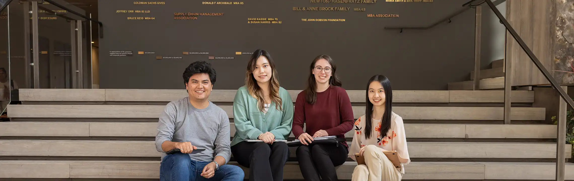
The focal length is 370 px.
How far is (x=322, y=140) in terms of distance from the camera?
246 centimetres

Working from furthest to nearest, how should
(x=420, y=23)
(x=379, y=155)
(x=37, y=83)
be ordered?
(x=420, y=23)
(x=37, y=83)
(x=379, y=155)

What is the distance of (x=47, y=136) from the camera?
319cm

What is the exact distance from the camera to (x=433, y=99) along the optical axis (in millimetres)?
3816

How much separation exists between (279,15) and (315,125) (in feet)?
11.3

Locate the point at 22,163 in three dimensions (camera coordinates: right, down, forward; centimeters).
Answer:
(-200, 55, 281)

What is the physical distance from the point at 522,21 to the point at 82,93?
463 centimetres

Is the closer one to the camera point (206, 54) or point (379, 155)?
point (379, 155)

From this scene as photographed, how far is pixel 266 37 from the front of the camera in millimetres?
5855

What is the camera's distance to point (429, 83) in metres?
5.80

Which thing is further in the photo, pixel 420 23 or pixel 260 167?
pixel 420 23

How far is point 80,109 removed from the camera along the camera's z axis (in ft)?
11.1

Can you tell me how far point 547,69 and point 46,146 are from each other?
4.59 m

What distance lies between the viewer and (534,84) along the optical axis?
3697mm

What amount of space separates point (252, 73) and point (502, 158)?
2.15m

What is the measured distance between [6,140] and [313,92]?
2607 millimetres

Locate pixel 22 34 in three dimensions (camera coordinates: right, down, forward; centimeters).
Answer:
(-297, -63, 417)

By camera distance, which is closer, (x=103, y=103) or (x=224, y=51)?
(x=103, y=103)

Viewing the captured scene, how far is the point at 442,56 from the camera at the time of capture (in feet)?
18.9

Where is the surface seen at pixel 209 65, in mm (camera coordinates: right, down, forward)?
(-492, -157, 2373)

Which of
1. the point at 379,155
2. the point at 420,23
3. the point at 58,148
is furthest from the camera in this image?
the point at 420,23

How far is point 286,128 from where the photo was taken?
2.66m

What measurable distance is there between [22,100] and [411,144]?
3.68m
